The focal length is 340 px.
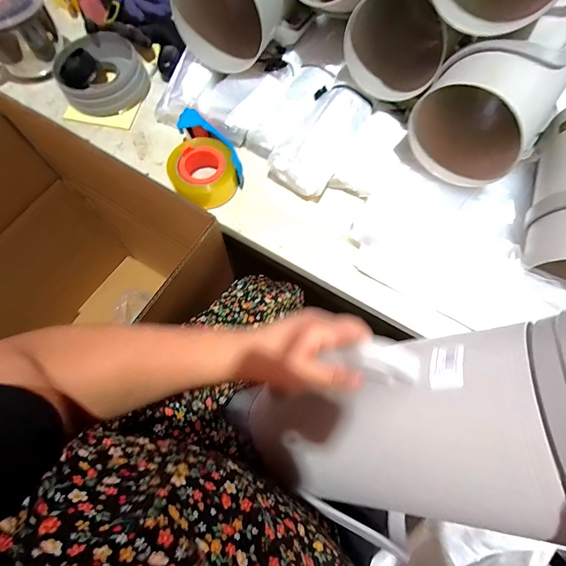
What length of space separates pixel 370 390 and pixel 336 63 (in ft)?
2.026

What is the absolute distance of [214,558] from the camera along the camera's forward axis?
20.3cm

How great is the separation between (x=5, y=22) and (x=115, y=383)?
60.4 centimetres

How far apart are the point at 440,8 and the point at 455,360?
0.467m

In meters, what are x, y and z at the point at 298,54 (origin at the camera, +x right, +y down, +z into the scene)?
(0.029, -0.428, 0.638)

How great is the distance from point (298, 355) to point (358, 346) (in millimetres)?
53

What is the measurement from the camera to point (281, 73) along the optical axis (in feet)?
1.992

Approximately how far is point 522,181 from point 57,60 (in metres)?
0.799

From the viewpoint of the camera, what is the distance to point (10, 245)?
2.499 feet

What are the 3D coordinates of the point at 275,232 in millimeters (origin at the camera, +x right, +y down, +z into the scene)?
(-12, -84, 566)

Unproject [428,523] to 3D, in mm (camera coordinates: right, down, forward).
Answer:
(233, 384, 545)

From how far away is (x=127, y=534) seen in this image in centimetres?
17.7

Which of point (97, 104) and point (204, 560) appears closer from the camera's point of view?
point (204, 560)

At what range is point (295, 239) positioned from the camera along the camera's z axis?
0.565m

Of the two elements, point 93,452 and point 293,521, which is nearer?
point 93,452

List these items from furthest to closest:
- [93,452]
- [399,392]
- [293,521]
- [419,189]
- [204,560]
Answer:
[419,189]
[399,392]
[293,521]
[93,452]
[204,560]

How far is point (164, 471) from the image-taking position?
9.34 inches

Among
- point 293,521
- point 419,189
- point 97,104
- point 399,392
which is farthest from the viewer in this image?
point 97,104

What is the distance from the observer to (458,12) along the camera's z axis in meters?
0.452

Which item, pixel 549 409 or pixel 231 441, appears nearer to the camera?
pixel 549 409

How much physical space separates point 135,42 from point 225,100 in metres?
0.203

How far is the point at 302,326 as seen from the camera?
0.287 metres

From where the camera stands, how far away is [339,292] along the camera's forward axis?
553 millimetres
